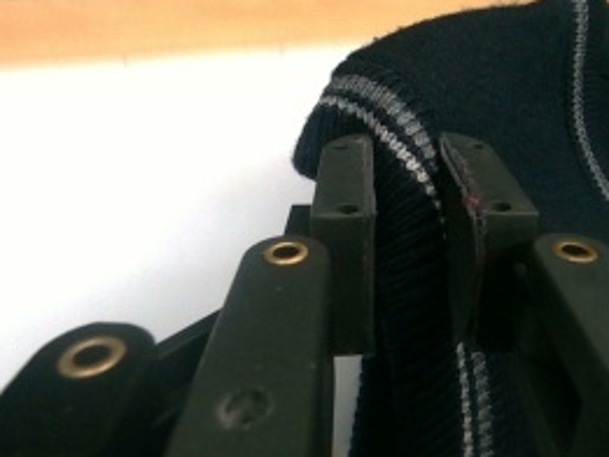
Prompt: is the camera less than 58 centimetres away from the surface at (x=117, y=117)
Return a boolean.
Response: True

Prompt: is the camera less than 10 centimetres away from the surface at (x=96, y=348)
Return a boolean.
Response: True

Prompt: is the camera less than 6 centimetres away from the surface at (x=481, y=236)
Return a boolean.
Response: False

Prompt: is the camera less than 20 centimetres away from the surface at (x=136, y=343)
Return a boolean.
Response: True

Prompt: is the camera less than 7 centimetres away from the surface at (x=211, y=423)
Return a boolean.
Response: True

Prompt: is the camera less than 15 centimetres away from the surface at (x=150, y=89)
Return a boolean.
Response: False

